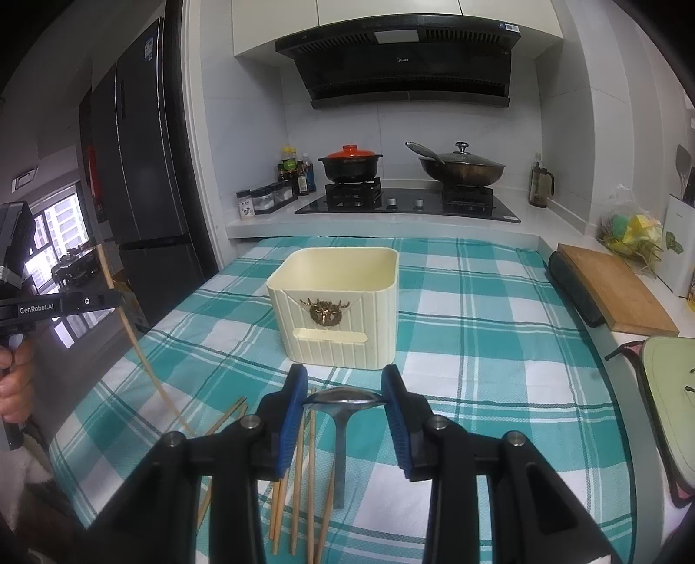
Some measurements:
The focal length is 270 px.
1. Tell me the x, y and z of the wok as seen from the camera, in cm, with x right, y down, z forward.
[37.2, -41.0, 69.2]
